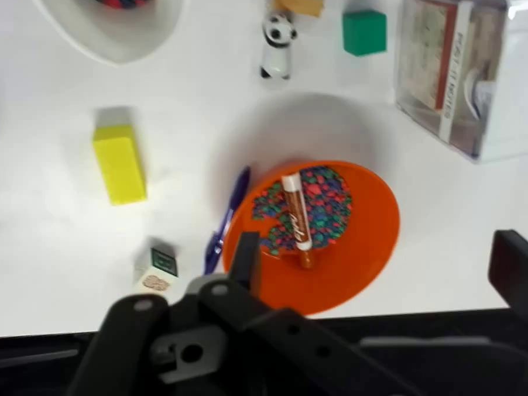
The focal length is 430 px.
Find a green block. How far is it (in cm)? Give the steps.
Position in the image: (363, 23)
Endpoints: (342, 33), (386, 33)
Size in the image = 386 - 342 = 44 px
Actual size ≈ 3.7 cm
Distance = focal length * actual size / size in the image = 430 * 3.7 / 44 = 36.2 cm
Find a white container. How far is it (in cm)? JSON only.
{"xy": [116, 35], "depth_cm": 27.0}
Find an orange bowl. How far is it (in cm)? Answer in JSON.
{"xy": [308, 291], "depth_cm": 47.2}
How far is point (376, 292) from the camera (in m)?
0.578
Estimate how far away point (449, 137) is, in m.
0.354
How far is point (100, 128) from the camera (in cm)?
36.0
